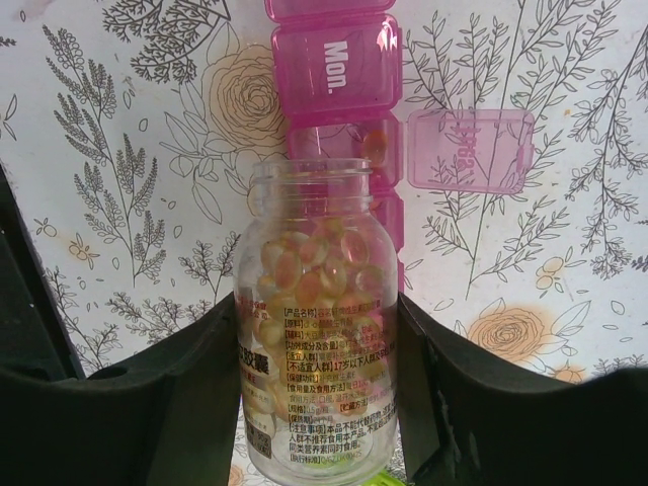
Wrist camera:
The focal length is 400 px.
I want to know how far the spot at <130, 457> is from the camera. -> 6.1 cm
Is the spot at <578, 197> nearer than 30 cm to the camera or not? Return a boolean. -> true
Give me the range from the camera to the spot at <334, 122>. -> 13.1 cm
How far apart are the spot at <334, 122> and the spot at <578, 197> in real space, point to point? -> 11.6 cm
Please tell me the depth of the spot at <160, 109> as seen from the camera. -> 15.1 cm
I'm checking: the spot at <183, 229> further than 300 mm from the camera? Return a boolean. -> false
